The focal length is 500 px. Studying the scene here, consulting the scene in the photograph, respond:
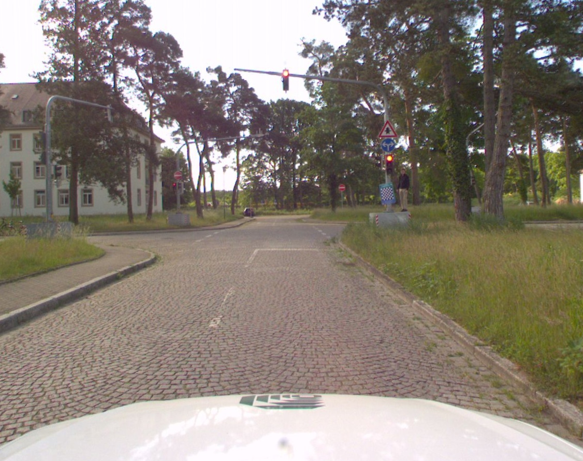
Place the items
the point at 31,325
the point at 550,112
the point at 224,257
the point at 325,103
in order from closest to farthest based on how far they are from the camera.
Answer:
the point at 31,325
the point at 224,257
the point at 550,112
the point at 325,103

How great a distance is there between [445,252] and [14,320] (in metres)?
7.33

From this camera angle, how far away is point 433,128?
4761cm

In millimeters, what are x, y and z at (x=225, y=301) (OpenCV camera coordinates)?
(-1063, 1095, 7967)

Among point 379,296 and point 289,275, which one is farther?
point 289,275

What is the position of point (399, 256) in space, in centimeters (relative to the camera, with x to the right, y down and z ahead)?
(249, 59, 1183)

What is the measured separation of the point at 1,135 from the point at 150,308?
209 ft

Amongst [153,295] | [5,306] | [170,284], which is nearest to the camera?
[5,306]

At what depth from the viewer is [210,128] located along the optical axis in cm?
4124

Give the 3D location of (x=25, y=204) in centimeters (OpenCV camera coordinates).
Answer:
(-3296, -320, 6069)

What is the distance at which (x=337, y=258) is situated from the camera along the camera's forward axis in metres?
15.3

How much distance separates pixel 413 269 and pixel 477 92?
17456 millimetres

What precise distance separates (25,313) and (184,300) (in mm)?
2409

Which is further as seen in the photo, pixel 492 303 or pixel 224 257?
pixel 224 257

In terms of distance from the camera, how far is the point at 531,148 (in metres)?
73.0

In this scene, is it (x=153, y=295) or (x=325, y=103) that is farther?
(x=325, y=103)

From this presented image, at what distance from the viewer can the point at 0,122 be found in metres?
50.3

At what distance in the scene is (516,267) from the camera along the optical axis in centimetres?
706

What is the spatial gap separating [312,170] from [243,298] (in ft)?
139

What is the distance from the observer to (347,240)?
1788cm

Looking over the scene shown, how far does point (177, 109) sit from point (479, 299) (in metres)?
38.1

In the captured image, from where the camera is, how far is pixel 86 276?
11150 mm

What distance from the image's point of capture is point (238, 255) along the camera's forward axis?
15.6 metres
